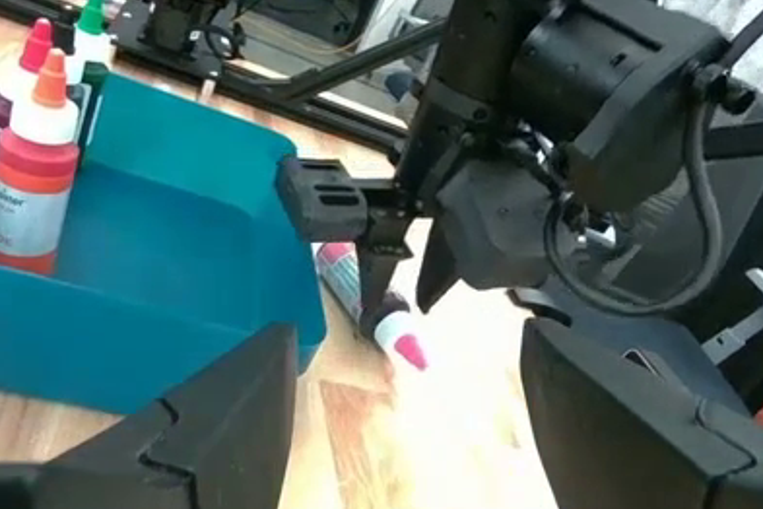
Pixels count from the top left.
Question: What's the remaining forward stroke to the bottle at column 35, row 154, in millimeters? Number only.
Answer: 186

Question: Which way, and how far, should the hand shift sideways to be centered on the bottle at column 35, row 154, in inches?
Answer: left 6.2

